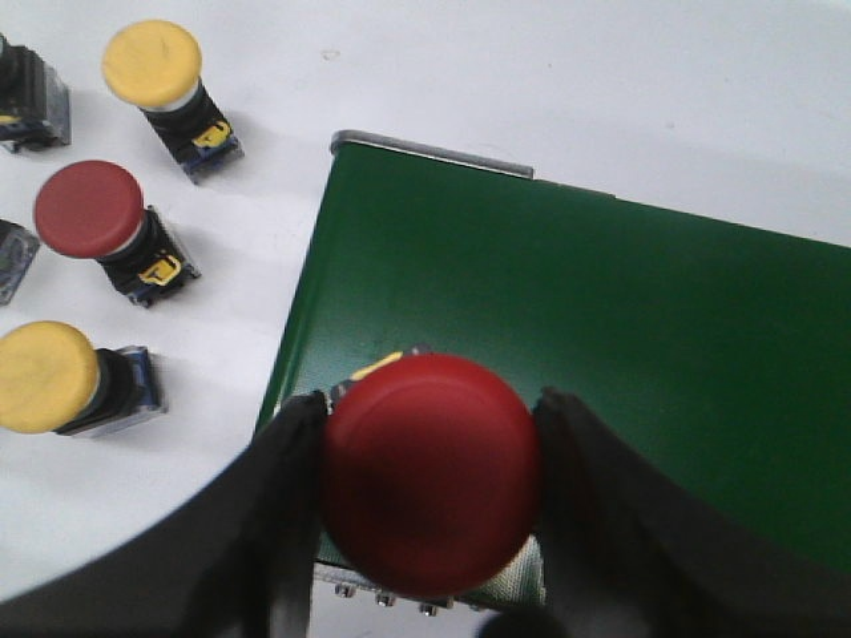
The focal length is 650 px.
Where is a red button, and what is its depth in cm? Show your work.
Pixel: (434, 473)
Edges: (429, 352), (429, 600)
Span in pixels = 600 - 352 = 248 px
True span: about 4.0 cm
Distance = focal length * true span / span in pixels = 650 * 4.0 / 248 = 10.5 cm
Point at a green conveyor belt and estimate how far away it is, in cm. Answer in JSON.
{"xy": [599, 332], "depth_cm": 24.0}
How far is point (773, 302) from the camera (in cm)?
24.6
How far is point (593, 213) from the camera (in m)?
0.252
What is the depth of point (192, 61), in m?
0.258
